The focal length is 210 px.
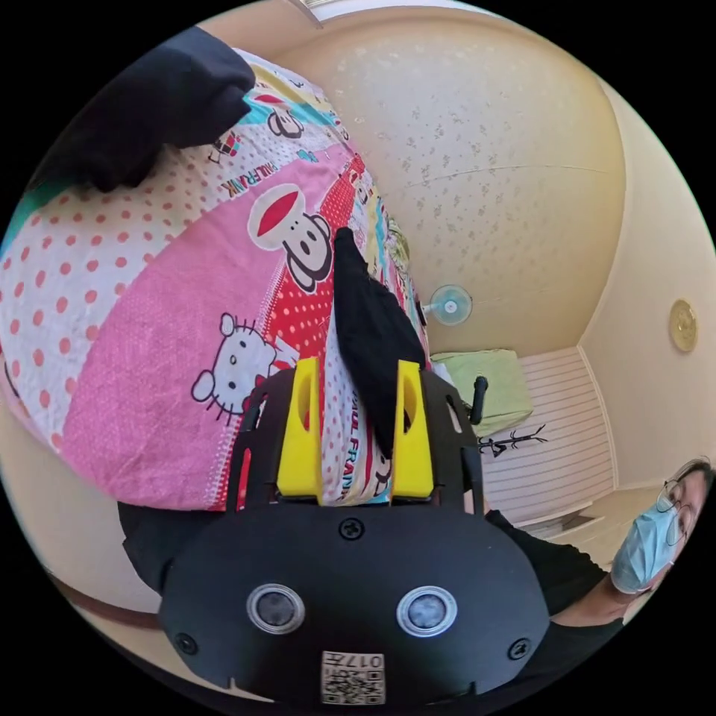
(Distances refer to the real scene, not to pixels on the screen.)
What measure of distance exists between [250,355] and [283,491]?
5.35 inches

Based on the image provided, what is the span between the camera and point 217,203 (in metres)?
0.146

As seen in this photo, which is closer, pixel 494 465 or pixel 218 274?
pixel 218 274

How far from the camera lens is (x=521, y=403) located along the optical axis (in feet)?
6.552

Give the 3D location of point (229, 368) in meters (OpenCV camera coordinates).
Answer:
(-0.102, 0.001, 0.142)

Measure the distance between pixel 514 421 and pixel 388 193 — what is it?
8.357 feet

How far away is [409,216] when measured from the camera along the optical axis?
1.246m

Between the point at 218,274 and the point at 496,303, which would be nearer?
the point at 218,274

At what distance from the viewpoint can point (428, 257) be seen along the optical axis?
1501mm

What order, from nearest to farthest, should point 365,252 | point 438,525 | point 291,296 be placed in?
point 438,525 < point 291,296 < point 365,252

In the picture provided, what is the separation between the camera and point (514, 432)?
207.2 cm

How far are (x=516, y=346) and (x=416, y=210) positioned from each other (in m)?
2.077

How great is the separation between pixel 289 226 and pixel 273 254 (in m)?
0.084

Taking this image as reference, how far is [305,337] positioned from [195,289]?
0.141m

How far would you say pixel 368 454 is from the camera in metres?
0.347

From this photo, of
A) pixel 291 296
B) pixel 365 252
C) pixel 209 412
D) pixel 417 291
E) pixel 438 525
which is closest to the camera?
pixel 438 525

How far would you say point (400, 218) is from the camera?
1.262 m

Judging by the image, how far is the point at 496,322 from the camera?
1989 mm

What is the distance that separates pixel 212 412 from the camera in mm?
125

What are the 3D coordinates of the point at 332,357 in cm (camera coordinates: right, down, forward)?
(-4.3, -1.2, 30.0)

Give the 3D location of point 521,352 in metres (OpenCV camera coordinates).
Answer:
(2.130, -0.186, 2.346)

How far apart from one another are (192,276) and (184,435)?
0.116 metres

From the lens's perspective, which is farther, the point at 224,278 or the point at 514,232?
the point at 514,232
